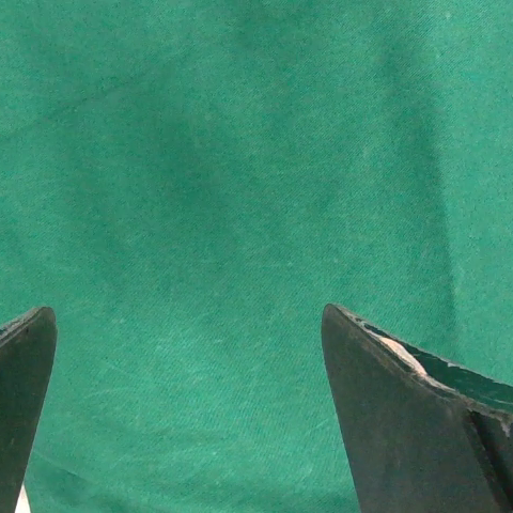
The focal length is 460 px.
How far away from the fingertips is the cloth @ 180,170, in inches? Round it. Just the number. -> 3
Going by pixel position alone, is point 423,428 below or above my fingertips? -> below
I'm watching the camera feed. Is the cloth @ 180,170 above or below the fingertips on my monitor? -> above
